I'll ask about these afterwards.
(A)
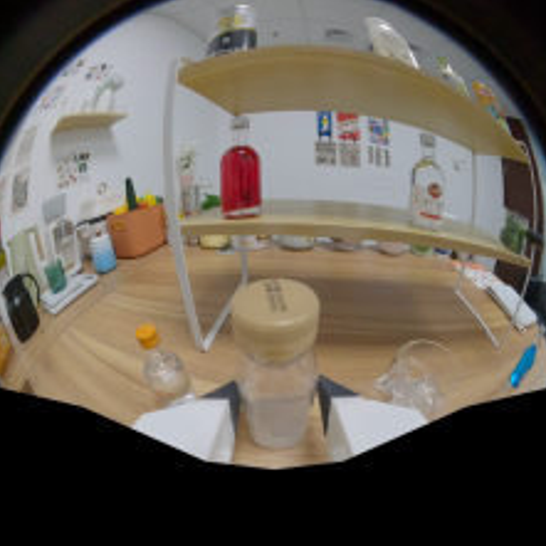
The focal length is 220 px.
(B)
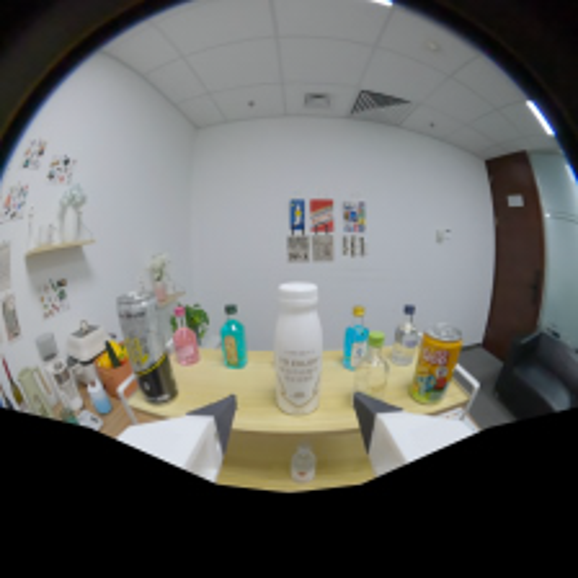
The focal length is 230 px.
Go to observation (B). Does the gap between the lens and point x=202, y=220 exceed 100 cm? Yes
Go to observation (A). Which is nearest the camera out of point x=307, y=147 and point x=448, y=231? The closer one is point x=448, y=231.
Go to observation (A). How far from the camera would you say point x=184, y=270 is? Point x=184, y=270 sits about 20.1 cm away.
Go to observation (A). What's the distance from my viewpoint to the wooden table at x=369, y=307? The camera is 33.1 cm from the wooden table at x=369, y=307.
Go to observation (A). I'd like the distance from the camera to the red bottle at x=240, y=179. I'd estimate 17.4 cm.
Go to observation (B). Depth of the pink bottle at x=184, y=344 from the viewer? Maybe 33.4 cm.
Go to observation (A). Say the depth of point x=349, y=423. Approximately 6.6 cm.
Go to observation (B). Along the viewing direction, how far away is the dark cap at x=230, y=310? 33.1 cm from the camera.
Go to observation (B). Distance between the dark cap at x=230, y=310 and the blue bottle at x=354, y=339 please Around 18.9 cm, point to point.
